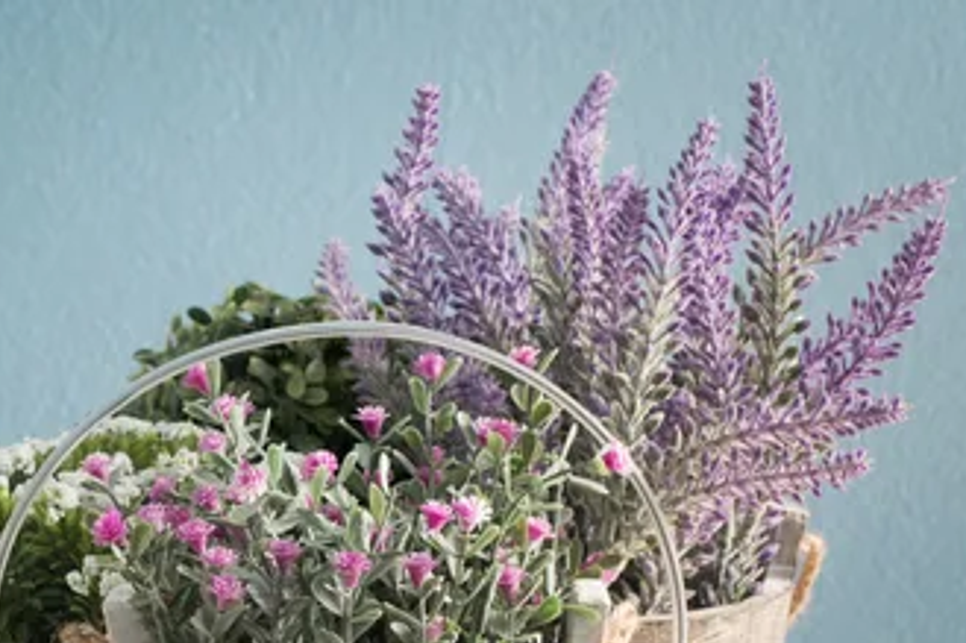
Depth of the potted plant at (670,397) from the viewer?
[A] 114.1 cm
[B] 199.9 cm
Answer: [A] 114.1 cm
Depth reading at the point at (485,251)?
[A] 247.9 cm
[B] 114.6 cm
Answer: [B] 114.6 cm
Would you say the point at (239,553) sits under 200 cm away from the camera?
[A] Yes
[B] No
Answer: [A] Yes
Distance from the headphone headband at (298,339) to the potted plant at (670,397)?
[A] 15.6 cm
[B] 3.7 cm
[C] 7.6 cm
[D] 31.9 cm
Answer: [A] 15.6 cm
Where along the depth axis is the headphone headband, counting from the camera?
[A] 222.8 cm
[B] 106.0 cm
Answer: [B] 106.0 cm
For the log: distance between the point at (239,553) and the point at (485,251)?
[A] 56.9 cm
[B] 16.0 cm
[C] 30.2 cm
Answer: [B] 16.0 cm
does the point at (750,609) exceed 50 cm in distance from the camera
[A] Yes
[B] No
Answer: [A] Yes
